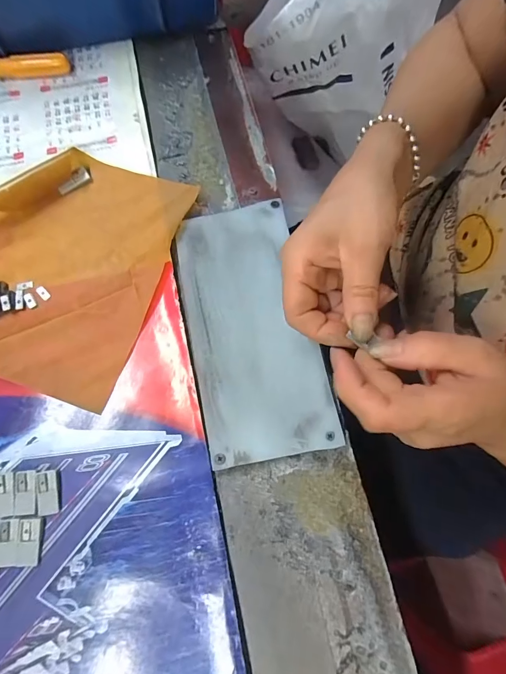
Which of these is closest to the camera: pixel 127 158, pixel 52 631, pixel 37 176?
pixel 52 631

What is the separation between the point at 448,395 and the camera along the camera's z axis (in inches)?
7.20

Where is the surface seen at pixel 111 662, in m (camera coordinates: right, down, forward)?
(-0.088, 0.201, 0.219)

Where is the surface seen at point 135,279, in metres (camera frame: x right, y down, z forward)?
(-0.092, -0.045, 0.279)

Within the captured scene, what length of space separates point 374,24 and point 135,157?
579 millimetres

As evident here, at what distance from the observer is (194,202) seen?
299 millimetres

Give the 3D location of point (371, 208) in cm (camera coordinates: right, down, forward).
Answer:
(7.0, -7.6, 20.8)

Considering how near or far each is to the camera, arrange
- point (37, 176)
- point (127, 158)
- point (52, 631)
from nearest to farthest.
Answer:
point (52, 631)
point (37, 176)
point (127, 158)

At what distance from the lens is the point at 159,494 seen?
0.244 m

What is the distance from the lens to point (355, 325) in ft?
0.711

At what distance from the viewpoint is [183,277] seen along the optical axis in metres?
0.281

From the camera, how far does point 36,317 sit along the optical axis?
27.3 centimetres

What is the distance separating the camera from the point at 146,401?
261 mm

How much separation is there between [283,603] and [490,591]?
2.940 feet

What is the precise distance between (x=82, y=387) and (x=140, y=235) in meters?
0.129

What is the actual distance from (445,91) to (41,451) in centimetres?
40.6

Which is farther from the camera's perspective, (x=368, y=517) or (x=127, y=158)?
(x=127, y=158)

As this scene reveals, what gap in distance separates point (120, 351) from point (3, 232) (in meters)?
0.145

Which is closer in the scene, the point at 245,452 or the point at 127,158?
the point at 245,452

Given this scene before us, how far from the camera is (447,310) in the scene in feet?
1.035

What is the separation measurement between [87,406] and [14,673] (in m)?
0.163

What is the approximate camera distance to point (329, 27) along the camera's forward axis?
1.932ft
